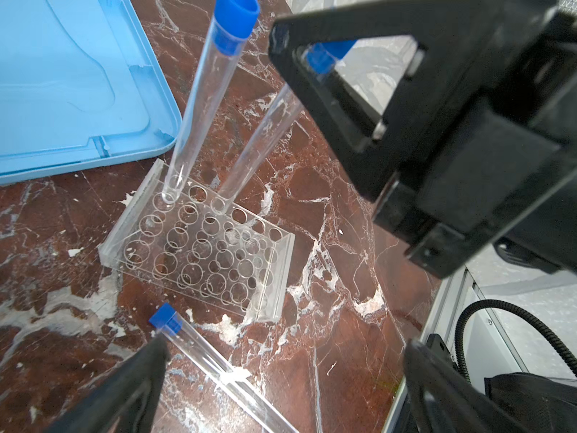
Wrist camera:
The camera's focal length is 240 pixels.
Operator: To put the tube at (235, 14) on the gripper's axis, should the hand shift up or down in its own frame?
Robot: In the end effector's frame, the vertical direction toward the tube at (235, 14) is up.
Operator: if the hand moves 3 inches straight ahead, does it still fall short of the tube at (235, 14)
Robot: No
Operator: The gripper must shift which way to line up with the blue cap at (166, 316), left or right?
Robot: Left, judging by the image.
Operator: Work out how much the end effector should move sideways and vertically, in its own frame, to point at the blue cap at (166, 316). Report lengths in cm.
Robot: Move 8.3 centimeters to the left and 5.1 centimeters down.
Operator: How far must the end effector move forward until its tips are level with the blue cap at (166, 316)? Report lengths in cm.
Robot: 6.5 centimeters more.
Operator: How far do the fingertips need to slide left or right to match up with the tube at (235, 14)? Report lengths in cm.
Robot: Roughly 1.6 centimeters to the left.
